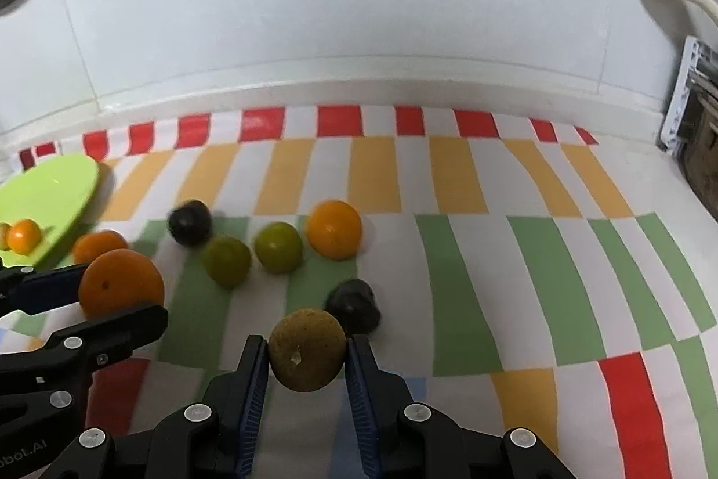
The green plate at (x=51, y=194) is fixed in place; which horizontal direction should the brownish-yellow fruit at (x=308, y=341) be shifted to reach it? -> left
Tell me if the green plate at (x=51, y=194) is up or down from the brownish-yellow fruit at (x=308, y=341) in this photo. -> up
At a 50 mm opening, is the brownish-yellow fruit at (x=308, y=341) narrow enough for the gripper fingers? -> yes
Destination is the green plate at (x=51, y=194). Moving the brownish-yellow fruit at (x=308, y=341) there: closer to the camera or farther from the camera? -> farther
